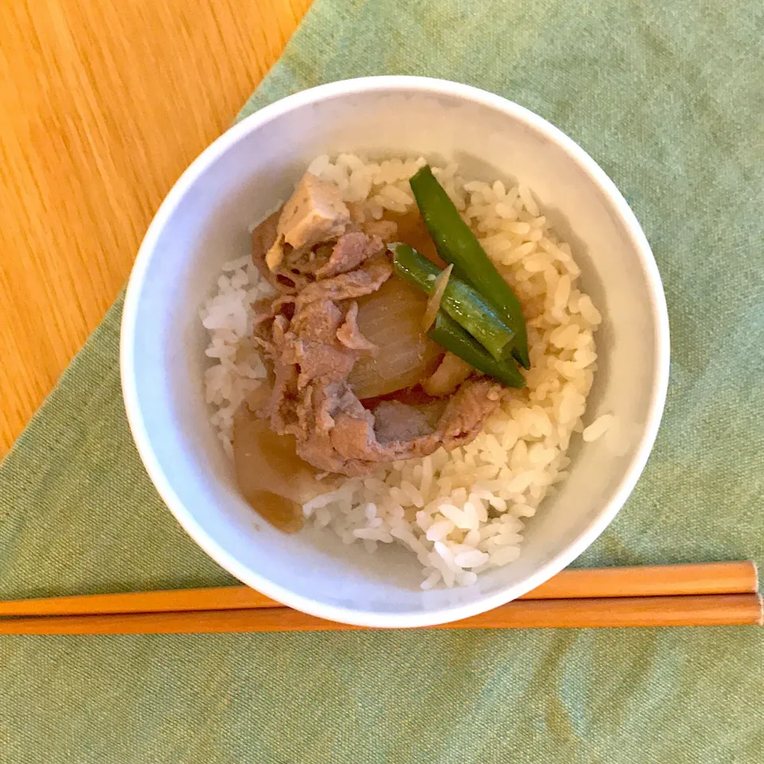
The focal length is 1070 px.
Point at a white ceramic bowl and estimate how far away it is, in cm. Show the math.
Position in the image: (224, 235)
Endpoints: (141, 454), (630, 216)
Span in pixels = √((630 - 141)² + (454 - 216)²) = 544 px
Actual span ≈ 13.1 cm
Depth = focal length × actual span / span in pixels = 1070 × 13.1 / 544 = 25.8 cm
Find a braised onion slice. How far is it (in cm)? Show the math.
Position in the image: (273, 472)
Endpoints: (236, 413), (302, 526)
Span in pixels = √((302 - 236)² + (526 - 413)²) = 131 px
Actual span ≈ 3.3 cm
Depth = focal length × actual span / span in pixels = 1070 × 3.3 / 131 = 27.0 cm
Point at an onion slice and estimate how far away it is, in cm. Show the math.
Position in the image: (392, 341)
Endpoints: (384, 395), (402, 280)
Span in pixels = √((402 - 384)² + (395 - 280)²) = 116 px
Actual span ≈ 2.9 cm
Depth = focal length × actual span / span in pixels = 1070 × 2.9 / 116 = 26.8 cm
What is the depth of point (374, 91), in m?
0.252
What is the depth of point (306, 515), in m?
0.278
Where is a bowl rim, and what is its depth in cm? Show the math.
Position in the image: (394, 87)
Endpoints: (386, 625), (402, 76)
Span in pixels = √((402 - 386)² + (625 - 76)²) = 549 px
Actual span ≈ 12.6 cm
Depth = focal length × actual span / span in pixels = 1070 × 12.6 / 549 = 24.6 cm
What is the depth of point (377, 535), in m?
0.276
